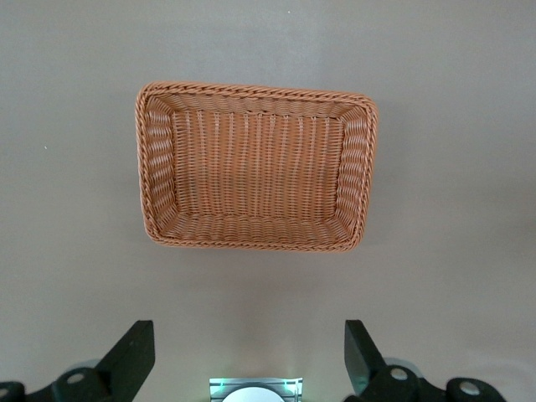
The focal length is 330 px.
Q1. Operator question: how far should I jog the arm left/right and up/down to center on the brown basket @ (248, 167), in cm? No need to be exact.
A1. 3 left / 9 up

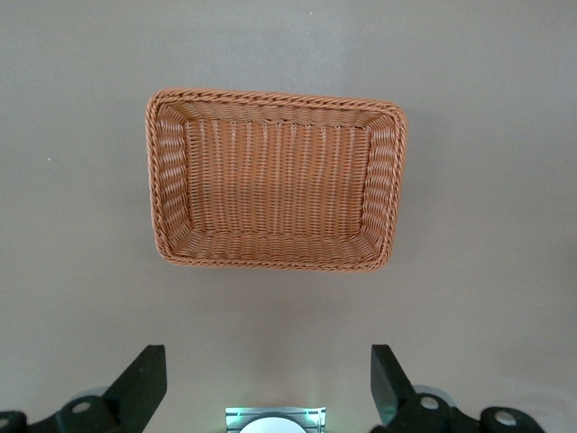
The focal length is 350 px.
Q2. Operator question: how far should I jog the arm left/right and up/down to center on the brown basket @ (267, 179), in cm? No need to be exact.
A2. 3 left / 9 up

